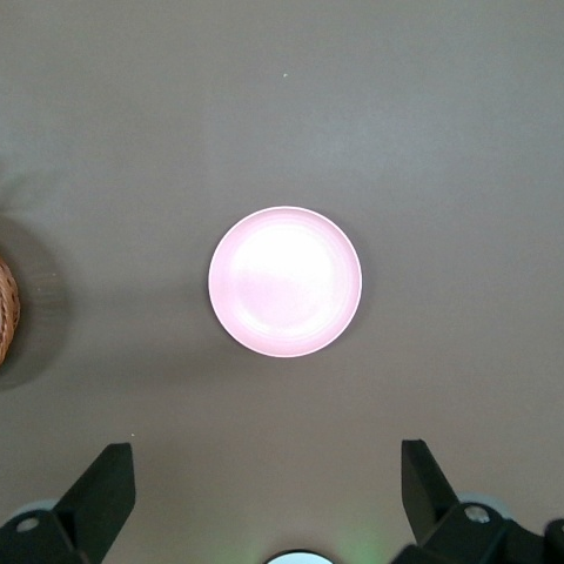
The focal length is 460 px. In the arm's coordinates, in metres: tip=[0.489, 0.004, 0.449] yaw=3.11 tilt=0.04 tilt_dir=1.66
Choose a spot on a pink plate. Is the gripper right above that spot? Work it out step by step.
Pink plate: pixel (284, 283)
Going straight down, the gripper lands at: (284, 278)
Offset right in the image ≈ 0.000 m
Offset up in the image ≈ -0.007 m
Image right, in the arm's axes = (cos(yaw), sin(yaw)) = (cos(3.11), sin(3.11)) = (-1.000, 0.032)
Image up, in the arm's axes = (-sin(yaw), cos(yaw)) = (-0.032, -1.000)
Move = offset right * image right + offset up * image up = 0.000 * (-1.000, 0.032) + (-0.007) * (-0.032, -1.000) = (0.000, 0.007) m
Goal = tip + move = (0.489, 0.004) + (0.000, 0.007) = (0.489, 0.011) m
Distance to move = sqrt(0.000^2 + 0.007^2) = 0.007 m
Lined up (within 0.02 m)? 0.007 < 0.02, so yes
